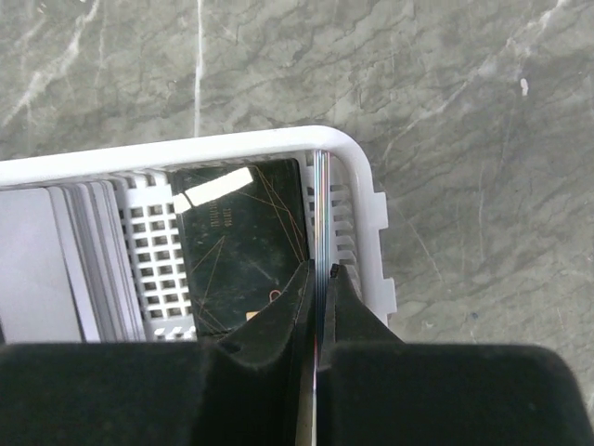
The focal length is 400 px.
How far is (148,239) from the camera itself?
0.652ft

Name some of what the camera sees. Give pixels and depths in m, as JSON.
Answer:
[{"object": "black card", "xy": [236, 247], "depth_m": 0.188}]

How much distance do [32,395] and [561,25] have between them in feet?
0.753

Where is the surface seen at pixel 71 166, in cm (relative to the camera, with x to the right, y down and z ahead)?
(-9.4, -2.4, 17.8)

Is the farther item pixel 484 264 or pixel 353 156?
pixel 484 264

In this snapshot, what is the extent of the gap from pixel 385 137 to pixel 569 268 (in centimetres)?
11.6

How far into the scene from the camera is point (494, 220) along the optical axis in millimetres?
192

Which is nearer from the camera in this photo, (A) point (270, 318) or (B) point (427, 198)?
(A) point (270, 318)

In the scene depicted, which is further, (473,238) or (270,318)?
(473,238)

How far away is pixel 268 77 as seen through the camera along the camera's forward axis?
192 mm

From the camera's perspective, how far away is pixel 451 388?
0.030 metres

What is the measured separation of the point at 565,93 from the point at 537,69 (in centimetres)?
1.8

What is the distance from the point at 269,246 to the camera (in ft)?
0.615

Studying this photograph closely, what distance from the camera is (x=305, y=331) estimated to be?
0.085 metres

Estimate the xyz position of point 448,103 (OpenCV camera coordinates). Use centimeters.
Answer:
(7.3, -5.7, 18.6)

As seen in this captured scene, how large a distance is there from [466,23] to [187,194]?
15.2cm

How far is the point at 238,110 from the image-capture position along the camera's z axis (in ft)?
0.642

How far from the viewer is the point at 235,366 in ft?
0.134
